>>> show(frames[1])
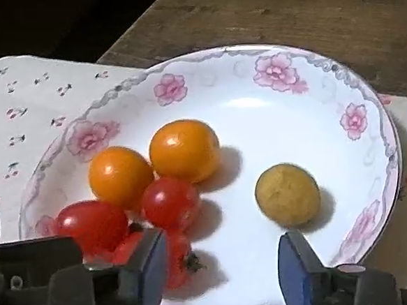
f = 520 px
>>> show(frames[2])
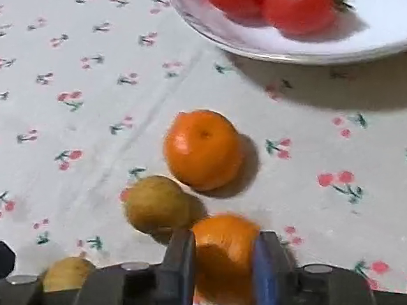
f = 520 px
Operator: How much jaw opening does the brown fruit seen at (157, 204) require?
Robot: 2.7 centimeters.
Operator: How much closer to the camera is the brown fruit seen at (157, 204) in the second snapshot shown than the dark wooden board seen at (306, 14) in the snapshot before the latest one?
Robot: 19.6 centimeters.
